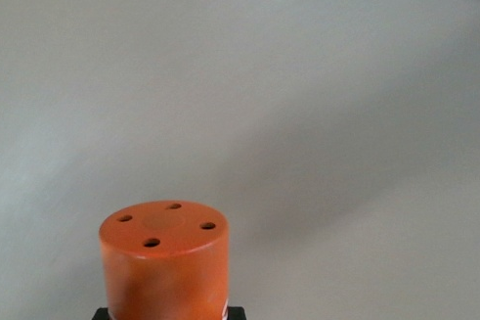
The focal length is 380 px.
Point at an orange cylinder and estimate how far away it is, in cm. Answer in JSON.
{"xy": [164, 249], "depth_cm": 11.5}
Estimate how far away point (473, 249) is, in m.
0.237
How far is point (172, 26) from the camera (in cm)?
21.5
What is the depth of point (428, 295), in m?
0.249
